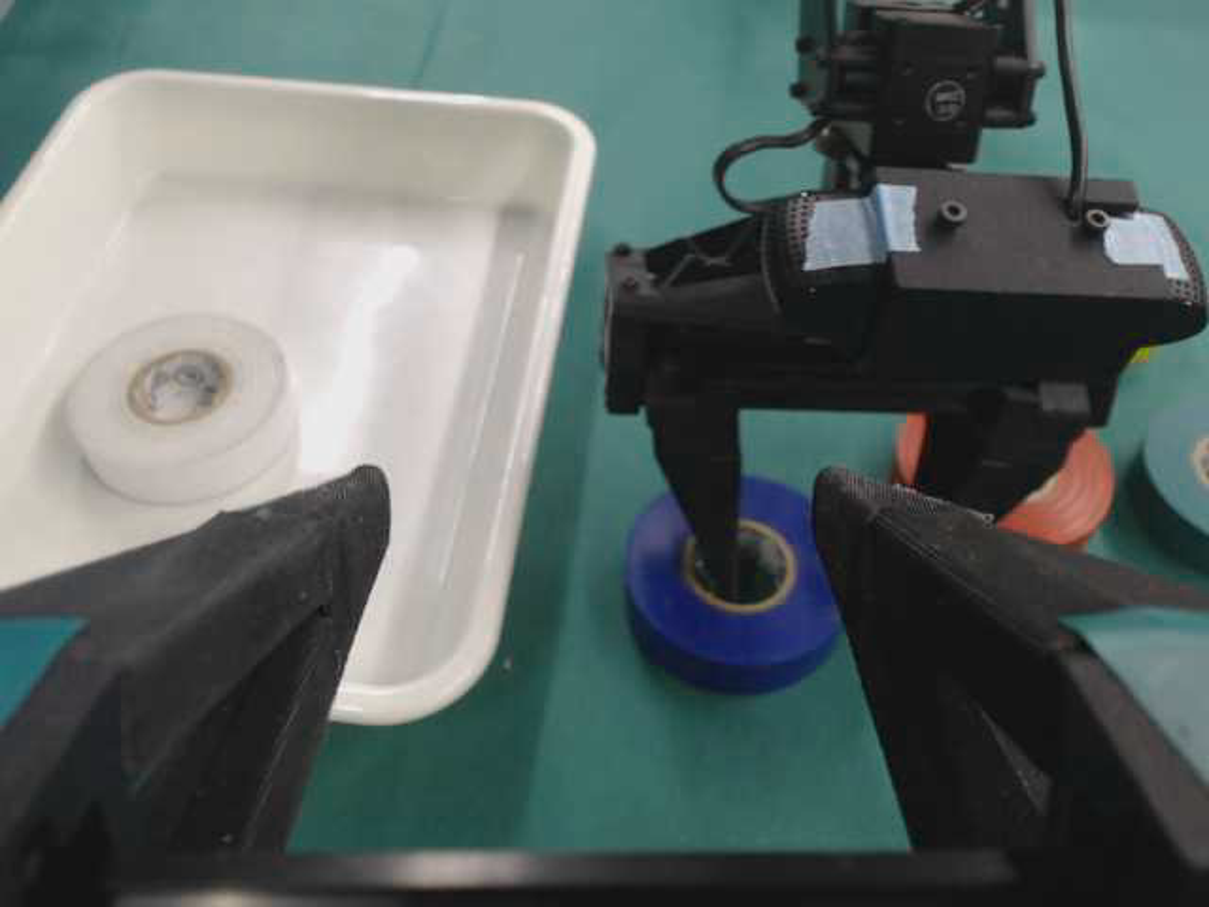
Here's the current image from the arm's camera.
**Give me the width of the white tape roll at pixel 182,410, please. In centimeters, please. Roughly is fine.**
8 cm

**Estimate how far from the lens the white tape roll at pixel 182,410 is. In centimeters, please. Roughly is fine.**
43 cm

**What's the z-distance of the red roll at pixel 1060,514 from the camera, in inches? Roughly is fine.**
16 in

